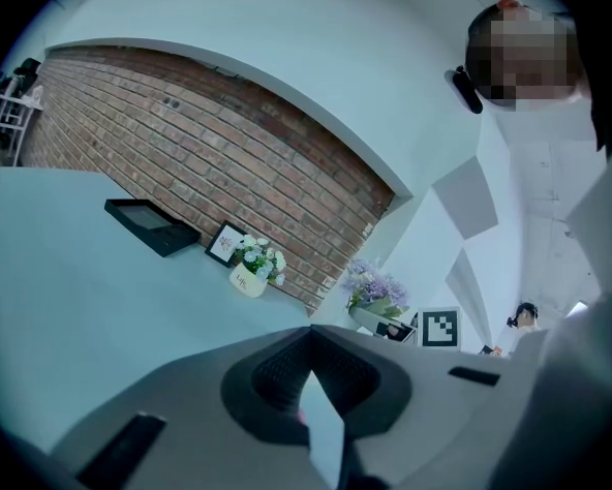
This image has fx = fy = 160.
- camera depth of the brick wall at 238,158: 546 millimetres
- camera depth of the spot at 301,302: 719 millimetres
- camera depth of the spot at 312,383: 304 millimetres
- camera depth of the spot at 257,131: 535 millimetres
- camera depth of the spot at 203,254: 536 millimetres
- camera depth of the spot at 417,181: 558 millimetres
